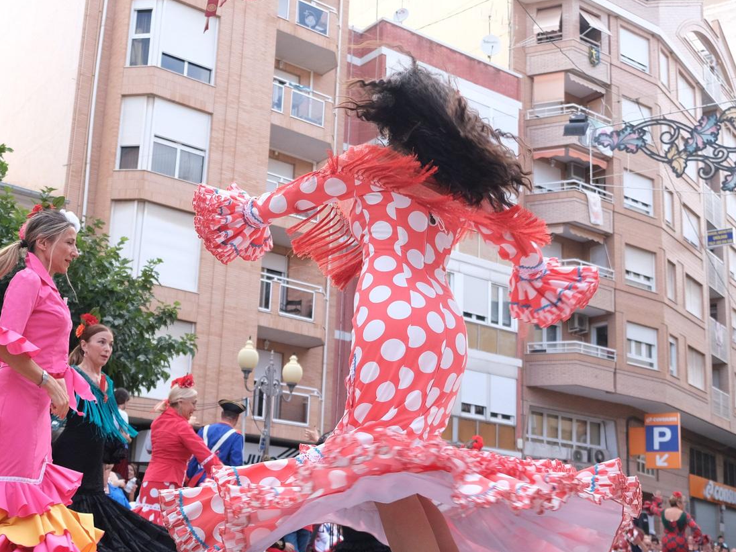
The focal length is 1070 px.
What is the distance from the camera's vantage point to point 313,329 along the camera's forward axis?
29974 millimetres

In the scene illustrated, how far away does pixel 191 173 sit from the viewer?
1105 inches

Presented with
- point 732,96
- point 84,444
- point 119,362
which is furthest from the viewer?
point 732,96

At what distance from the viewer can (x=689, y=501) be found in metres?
42.0

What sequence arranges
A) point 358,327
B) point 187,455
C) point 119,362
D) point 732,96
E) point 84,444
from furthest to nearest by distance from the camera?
point 732,96 > point 119,362 > point 187,455 > point 84,444 > point 358,327

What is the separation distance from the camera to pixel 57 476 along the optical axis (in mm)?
4968

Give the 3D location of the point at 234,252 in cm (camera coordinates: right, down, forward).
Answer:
(-56, -10, 443)

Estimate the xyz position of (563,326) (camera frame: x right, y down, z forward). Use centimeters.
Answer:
(703, 185, 3894)

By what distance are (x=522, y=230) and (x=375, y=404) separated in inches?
47.9

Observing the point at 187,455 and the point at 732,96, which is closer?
the point at 187,455

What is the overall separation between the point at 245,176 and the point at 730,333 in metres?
25.7

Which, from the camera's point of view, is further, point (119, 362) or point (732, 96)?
point (732, 96)

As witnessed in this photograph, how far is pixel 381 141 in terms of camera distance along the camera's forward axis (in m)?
4.16

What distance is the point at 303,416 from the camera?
29.4 meters

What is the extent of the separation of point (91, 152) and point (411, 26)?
1929 cm

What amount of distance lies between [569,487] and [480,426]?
31204 millimetres

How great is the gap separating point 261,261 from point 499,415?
10201 mm

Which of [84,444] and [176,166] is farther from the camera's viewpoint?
[176,166]

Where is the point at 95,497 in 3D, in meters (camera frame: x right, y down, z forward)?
(-1.71, 1.39, 6.52)

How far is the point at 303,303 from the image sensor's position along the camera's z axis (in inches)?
1188

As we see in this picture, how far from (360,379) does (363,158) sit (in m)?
0.89

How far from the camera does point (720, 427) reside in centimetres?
4297

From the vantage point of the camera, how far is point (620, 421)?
3879 cm
